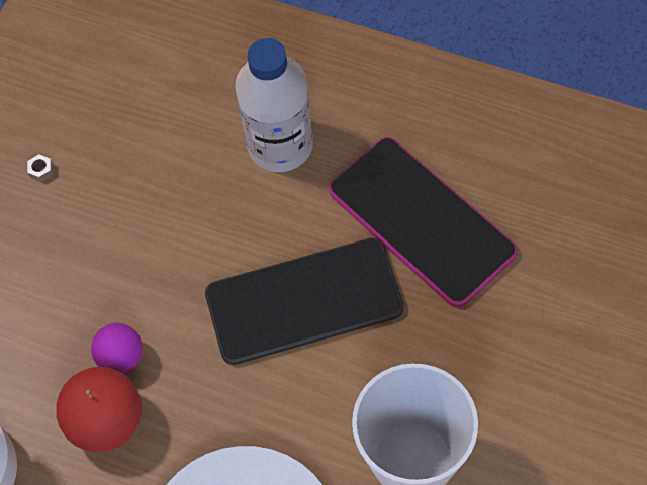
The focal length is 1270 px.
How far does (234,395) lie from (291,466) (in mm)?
80

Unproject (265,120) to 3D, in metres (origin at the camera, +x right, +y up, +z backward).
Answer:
(-0.046, 0.096, -1.004)

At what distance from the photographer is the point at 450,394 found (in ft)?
2.983

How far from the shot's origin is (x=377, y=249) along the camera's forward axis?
3.386ft

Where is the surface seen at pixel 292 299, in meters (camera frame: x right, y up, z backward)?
(-0.025, -0.046, -1.016)

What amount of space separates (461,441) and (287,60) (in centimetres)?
32.1

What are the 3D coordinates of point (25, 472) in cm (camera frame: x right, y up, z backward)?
(-22.8, -17.6, -97.2)

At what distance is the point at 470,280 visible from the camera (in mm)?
1016

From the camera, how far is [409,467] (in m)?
0.956

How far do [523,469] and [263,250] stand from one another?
27.3 centimetres

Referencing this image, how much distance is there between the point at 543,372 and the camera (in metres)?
0.988

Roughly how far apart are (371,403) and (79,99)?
0.404m

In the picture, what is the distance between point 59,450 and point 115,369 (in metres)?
0.076

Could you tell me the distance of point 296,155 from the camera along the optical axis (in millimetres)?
1061

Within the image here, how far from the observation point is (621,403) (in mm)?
974

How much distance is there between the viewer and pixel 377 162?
1.067 m

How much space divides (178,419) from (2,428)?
0.134 m

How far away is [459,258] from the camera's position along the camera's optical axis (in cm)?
102.5
